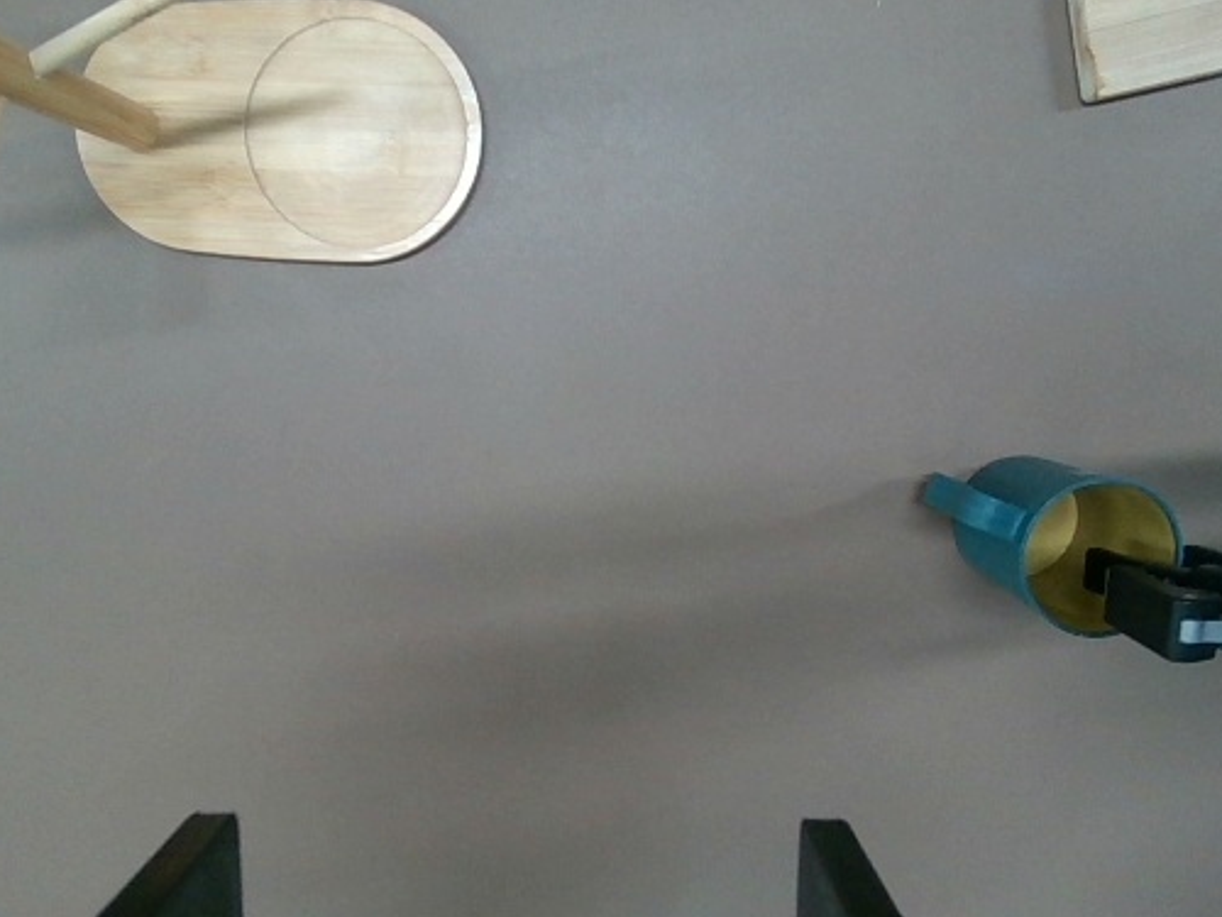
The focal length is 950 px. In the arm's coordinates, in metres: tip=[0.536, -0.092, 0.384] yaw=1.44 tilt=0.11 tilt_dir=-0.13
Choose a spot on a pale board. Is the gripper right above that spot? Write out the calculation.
Pale board: pixel (321, 118)
Going straight down, the gripper lands at: (563, 452)
Error right in the image ≈ -0.126 m
Error up in the image ≈ 0.185 m
Image right, in the arm's axes = (cos(yaw), sin(yaw)) = (cos(1.44), sin(1.44)) = (0.130, 0.991)
Image up, in the arm's axes = (-sin(yaw), cos(yaw)) = (-0.991, 0.130)
Move = error right × image right + error up × image up = -0.126 × (0.130, 0.991) + 0.185 × (-0.991, 0.130) = (-0.200, -0.101) m
Target = tip + move = (0.536, -0.092) + (-0.200, -0.101) = (0.336, -0.193) m
Distance to move = √((-0.200)² + (-0.101)²) = 0.224 m
Lined up (within 0.02 m)? 0.224 ≥ 0.02, so no
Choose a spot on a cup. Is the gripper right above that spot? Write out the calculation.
Cup: pixel (1027, 517)
Going straight down, the gripper lands at: (563, 452)
Error right in the image ≈ 0.229 m
Error up in the image ≈ -0.021 m
Image right, in the arm's axes = (cos(yaw), sin(yaw)) = (cos(1.44), sin(1.44)) = (0.130, 0.991)
Image up, in the arm's axes = (-sin(yaw), cos(yaw)) = (-0.991, 0.130)
Move = error right × image right + error up × image up = 0.229 × (0.130, 0.991) + (-0.021) × (-0.991, 0.130) = (0.051, 0.224) m
Target = tip + move = (0.536, -0.092) + (0.051, 0.224) = (0.587, 0.132) m
Distance to move = √(0.051² + 0.224²) = 0.230 m
Lined up (within 0.02 m)? 0.230 ≥ 0.02, so no
